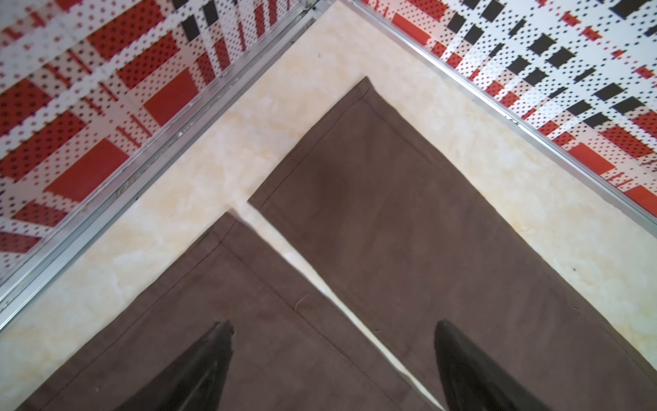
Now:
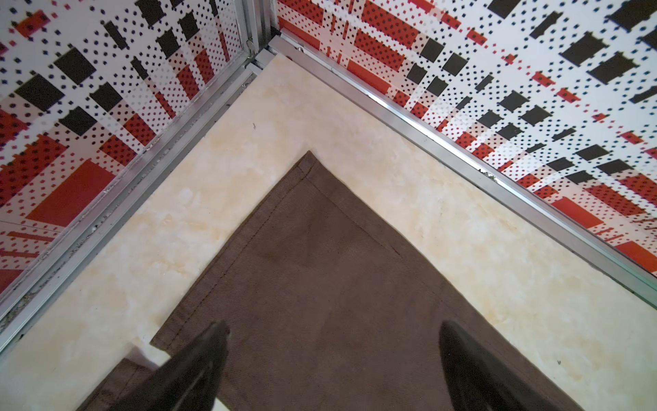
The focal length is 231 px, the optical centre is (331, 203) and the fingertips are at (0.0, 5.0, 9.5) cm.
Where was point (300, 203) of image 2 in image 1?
[359, 117]
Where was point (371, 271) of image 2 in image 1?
[417, 176]
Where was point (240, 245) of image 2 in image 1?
[311, 143]
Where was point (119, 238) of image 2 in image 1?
[216, 127]
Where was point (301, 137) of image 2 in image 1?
[358, 67]
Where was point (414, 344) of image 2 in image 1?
[453, 235]
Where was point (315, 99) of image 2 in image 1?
[368, 39]
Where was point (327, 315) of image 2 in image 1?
[383, 203]
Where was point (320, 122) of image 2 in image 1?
[373, 58]
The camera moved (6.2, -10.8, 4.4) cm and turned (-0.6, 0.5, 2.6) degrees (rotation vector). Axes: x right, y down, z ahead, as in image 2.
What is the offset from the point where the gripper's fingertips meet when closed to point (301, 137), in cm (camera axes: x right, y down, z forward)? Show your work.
In image 1: (358, 67)
Lens distortion: small, but non-square pixels can throw off triangulation
Depth ≈ 27.7 cm
Right of the camera ≈ -3.6 cm
Down from the camera ≈ -7.4 cm
From the fingertips = (right, down, depth) − fingertips = (-3.6, -7.4, 27.7) − (0.0, 5.0, 9.5) = (-3.6, -12.4, 18.2) cm
Is that point where the fingertips would close? no
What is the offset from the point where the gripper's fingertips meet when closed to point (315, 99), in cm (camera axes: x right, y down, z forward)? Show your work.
In image 1: (368, 39)
Lens distortion: small, but non-square pixels can throw off triangulation
Depth ≈ 29.5 cm
Right of the camera ≈ -2.1 cm
Down from the camera ≈ -12.5 cm
From the fingertips = (right, down, depth) − fingertips = (-2.1, -12.5, 29.5) − (0.0, 5.0, 9.5) = (-2.1, -17.5, 20.0) cm
Is that point where the fingertips would close? no
